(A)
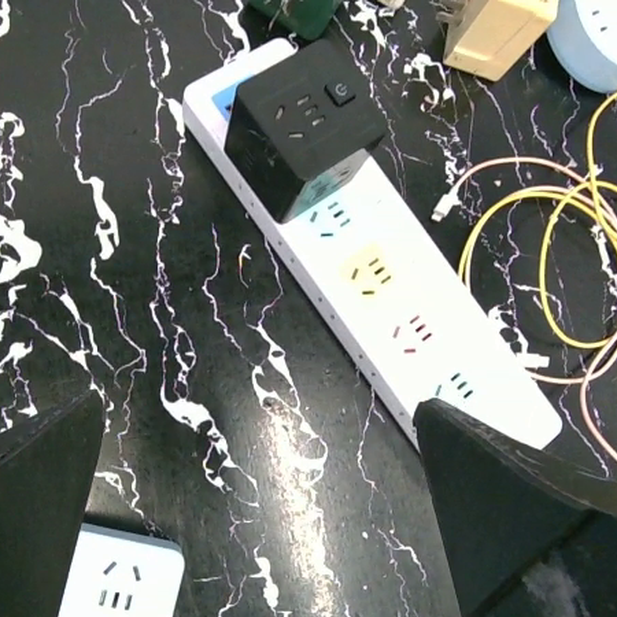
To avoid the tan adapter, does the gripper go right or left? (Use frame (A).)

left

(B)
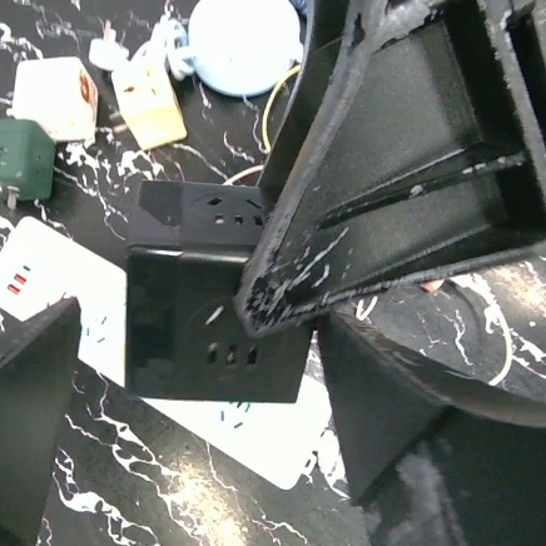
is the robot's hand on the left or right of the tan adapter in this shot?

right

